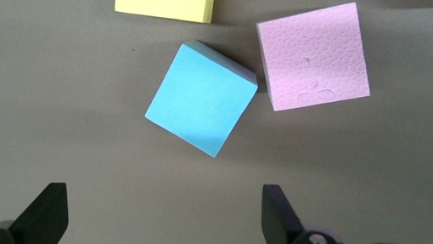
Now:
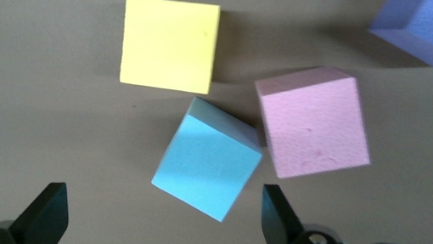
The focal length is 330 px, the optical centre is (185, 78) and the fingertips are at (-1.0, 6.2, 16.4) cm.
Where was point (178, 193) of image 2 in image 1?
[171, 127]
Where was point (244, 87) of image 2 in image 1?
[245, 29]
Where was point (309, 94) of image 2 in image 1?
[307, 21]
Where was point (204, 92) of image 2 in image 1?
[200, 20]
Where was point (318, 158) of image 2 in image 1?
[316, 90]
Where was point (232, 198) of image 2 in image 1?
[226, 132]
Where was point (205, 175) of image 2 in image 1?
[198, 108]
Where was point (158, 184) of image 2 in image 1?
[151, 118]
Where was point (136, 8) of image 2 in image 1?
out of view
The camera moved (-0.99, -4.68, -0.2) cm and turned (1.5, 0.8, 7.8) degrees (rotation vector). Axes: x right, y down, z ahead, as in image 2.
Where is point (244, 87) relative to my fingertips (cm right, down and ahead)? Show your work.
In image 1: (245, 29)
Lens distortion: small
Corrected for the turn = (245, 29) rotated by (-1.5, -0.8, -7.8) degrees = (233, 31)
Disparity in y = 31 - 87 = -56 px
Pixels from centre = 31 - 78 = -47 px
Depth = (focal length * move down - pixels from centre * move ahead) / disparity = (330 * (-4.68) - (-47) * (-0.2)) / (-56) = (-1544.4 - 9.4) / (-56) = -1553.8 / (-56) = 27.7 cm
Right of the camera = (x - centre x) * depth / focal length = (244 - 185) * 27.7 / 330 = 5.0 cm
Down from the camera = (y - centre y) * depth / focal length = (87 - 78) * 27.7 / 330 = 0.8 cm
From the fingertips = (right, down, depth) - fingertips = (5.0, 0.8, 27.7) - (-1.0, 6.2, 16.4) = (6.0, -5.4, 11.3) cm
Would the fingertips close on that exact spot? no
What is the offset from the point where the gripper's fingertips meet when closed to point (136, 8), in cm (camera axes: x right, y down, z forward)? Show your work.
In image 1: out of view, so can't triangulate
Depth by eye ≈ 21.9 cm
Right of the camera = (x - centre x) * depth / focal length = (136 - 185) * 21.9 / 330 = -3.3 cm
Down from the camera = (y - centre y) * depth / focal length = (8 - 78) * 21.9 / 330 = -4.6 cm
From the fingertips = (right, down, depth) - fingertips = (-3.3, -4.6, 21.9) - (-1.0, 6.2, 16.4) = (-2.3, -10.8, 5.5) cm
Would the fingertips close on that exact spot? no
